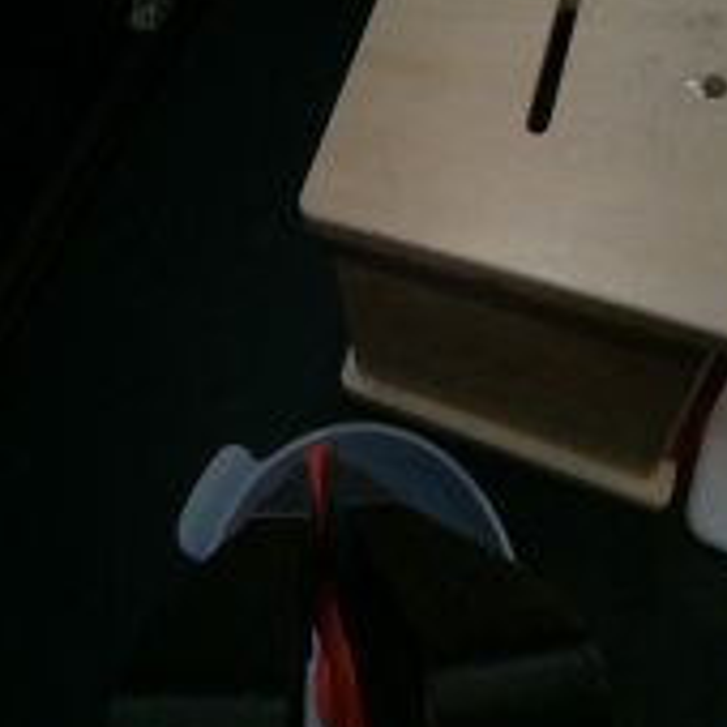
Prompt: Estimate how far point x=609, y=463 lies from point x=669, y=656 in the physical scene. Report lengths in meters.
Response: Close to 0.072 m.

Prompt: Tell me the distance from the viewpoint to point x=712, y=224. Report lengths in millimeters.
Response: The depth is 250 mm.

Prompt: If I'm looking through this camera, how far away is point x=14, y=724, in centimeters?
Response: Roughly 35.1 cm from the viewpoint.

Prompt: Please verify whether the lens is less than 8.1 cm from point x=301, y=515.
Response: No

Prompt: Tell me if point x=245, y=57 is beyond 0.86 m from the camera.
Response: No

